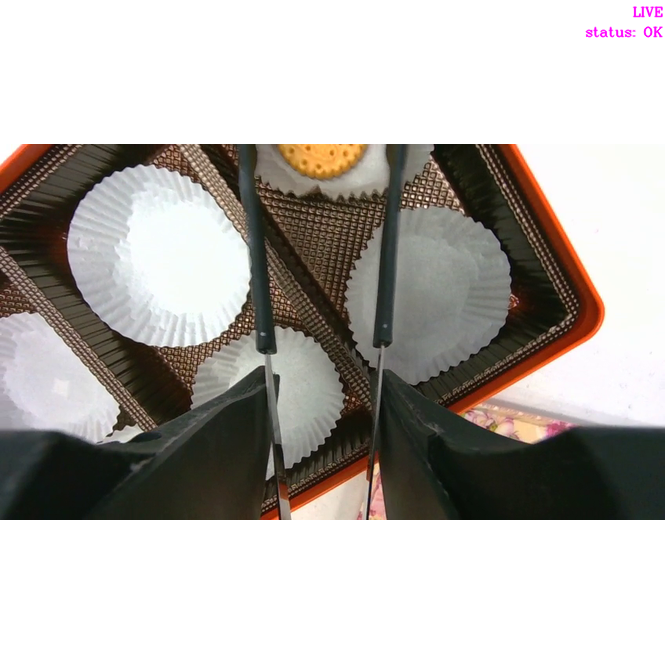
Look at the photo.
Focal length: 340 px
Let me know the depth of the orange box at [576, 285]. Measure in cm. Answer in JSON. {"result_cm": 14.9}
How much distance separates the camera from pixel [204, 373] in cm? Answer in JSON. {"result_cm": 19.0}
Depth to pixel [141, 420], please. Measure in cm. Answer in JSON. {"result_cm": 17.5}
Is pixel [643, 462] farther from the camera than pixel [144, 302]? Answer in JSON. {"result": false}
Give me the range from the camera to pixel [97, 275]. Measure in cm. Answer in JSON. {"result_cm": 18.4}
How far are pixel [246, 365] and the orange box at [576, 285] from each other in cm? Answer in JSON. {"result_cm": 17.2}
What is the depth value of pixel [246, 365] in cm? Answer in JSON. {"result_cm": 20.2}
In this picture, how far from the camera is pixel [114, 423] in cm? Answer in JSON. {"result_cm": 20.9}
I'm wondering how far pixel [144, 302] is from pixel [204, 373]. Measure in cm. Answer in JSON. {"result_cm": 5.5}
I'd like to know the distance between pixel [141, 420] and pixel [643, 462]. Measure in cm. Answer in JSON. {"result_cm": 19.5}
